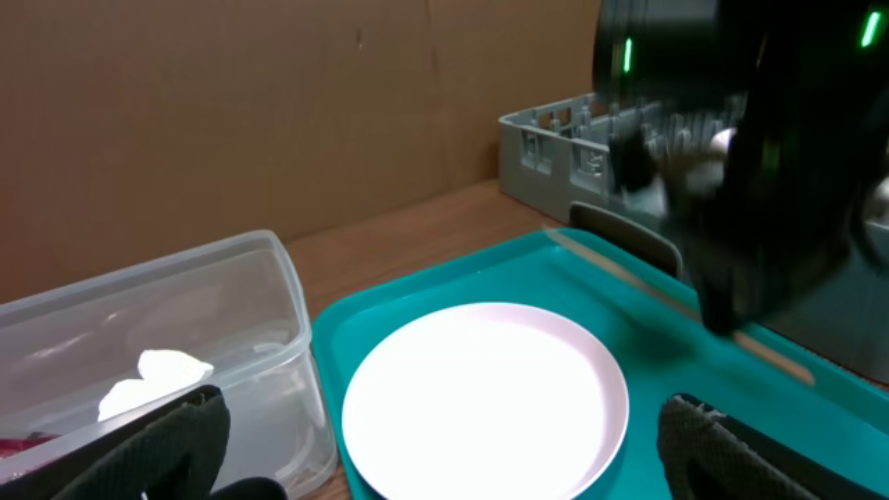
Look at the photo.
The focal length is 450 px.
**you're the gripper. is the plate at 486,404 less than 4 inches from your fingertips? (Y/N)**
N

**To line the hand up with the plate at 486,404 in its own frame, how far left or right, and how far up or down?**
1.1 inches to the right, then 6.2 inches down

